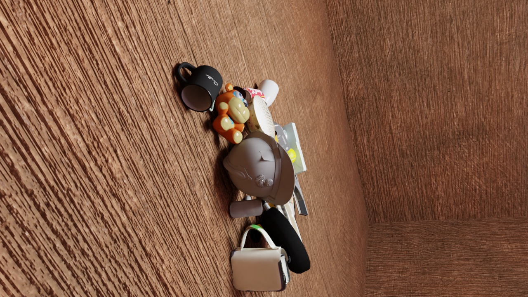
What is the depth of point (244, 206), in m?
1.07
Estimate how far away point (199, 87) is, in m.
0.86
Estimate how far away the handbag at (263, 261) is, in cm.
101.5
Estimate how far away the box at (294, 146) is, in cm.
146.4
